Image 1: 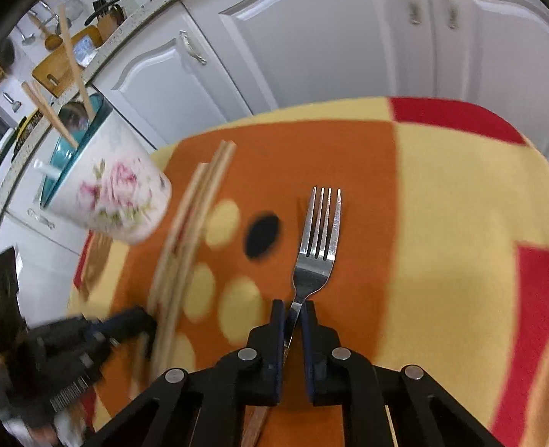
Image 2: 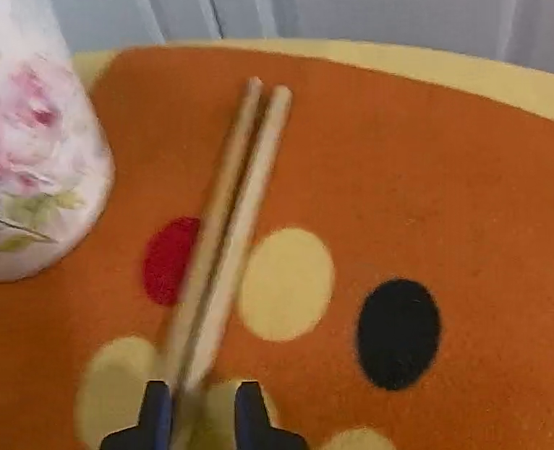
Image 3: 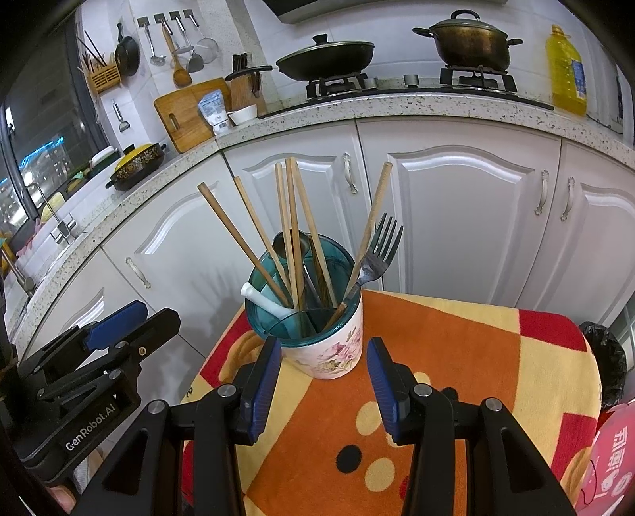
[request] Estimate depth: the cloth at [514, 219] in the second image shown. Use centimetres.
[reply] Looks like 15.3 cm.
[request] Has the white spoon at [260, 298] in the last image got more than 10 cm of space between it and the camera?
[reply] yes
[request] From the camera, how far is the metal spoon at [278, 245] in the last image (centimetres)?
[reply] Around 26.3 cm.
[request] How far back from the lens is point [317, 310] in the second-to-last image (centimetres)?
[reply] 14.2 cm, roughly.
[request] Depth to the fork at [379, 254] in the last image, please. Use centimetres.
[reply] Maybe 19.2 cm.
